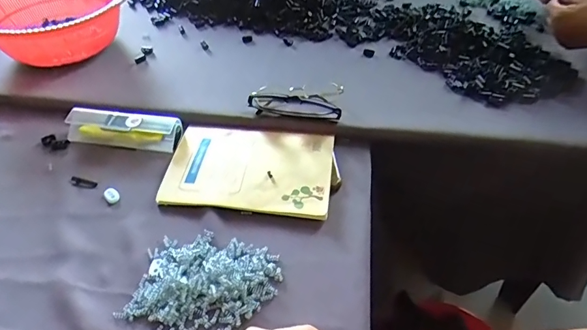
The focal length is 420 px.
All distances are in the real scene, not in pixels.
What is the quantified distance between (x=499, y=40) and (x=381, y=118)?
0.772 ft

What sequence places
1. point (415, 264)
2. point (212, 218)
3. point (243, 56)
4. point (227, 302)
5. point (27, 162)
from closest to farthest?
point (227, 302) < point (212, 218) < point (27, 162) < point (243, 56) < point (415, 264)

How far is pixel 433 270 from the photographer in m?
0.93

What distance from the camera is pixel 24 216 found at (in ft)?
1.63

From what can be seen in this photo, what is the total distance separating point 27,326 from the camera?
405mm

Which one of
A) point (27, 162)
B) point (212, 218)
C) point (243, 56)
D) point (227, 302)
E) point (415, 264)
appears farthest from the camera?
point (415, 264)

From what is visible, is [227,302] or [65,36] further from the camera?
[65,36]

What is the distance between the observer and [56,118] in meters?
0.62

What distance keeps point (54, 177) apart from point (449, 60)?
60.1 centimetres

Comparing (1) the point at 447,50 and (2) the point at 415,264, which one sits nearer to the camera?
(1) the point at 447,50

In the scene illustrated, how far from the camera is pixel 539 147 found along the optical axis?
53.7 centimetres

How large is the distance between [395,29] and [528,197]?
362 millimetres

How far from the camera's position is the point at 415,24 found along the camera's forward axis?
0.74 m

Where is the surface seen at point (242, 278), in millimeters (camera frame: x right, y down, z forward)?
(-52, 116, 424)

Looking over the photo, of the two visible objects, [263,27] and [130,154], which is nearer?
[130,154]

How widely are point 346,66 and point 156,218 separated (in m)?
0.41

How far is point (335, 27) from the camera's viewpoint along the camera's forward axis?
30.66 inches

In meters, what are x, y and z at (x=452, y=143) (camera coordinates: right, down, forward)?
(0.215, -0.029, 0.561)

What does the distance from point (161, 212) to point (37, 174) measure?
18.7 centimetres

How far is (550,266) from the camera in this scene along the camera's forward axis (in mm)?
673

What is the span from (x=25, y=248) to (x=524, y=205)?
0.66 meters

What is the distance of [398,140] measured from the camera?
0.57 meters

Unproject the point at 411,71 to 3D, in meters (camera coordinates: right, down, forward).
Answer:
(0.194, -0.154, 0.681)
